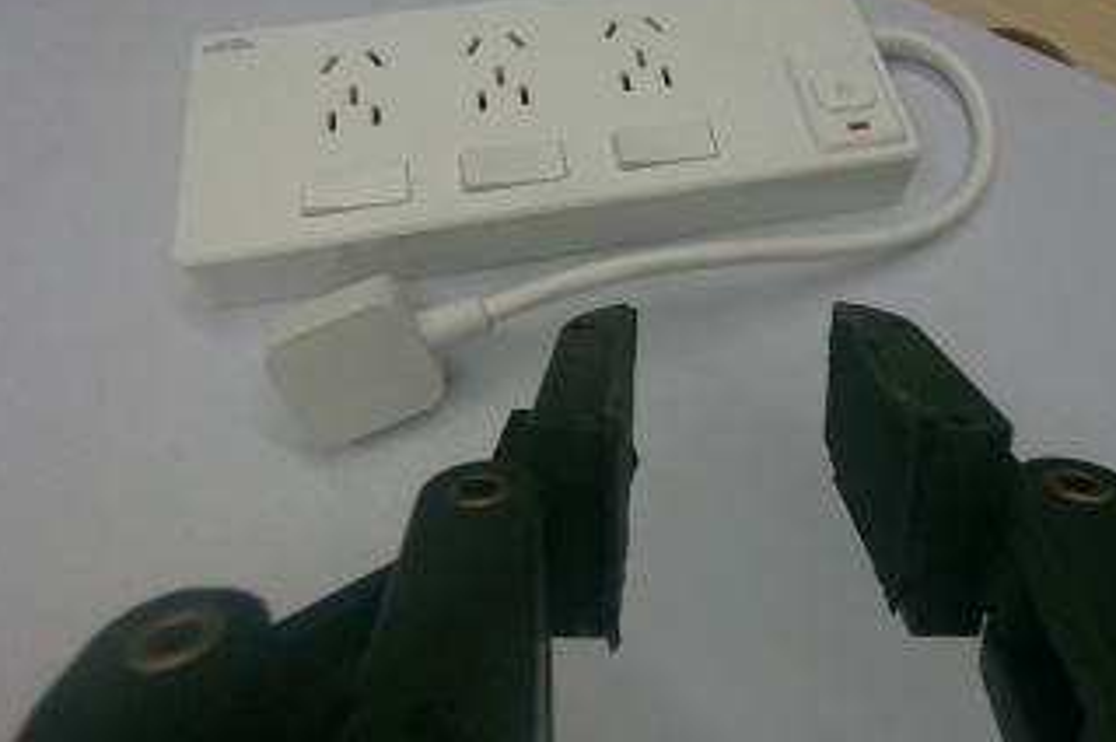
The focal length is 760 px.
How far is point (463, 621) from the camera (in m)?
0.057
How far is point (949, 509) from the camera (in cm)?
7.6
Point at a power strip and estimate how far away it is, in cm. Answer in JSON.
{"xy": [537, 113], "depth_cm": 22.9}
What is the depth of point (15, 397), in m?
0.210
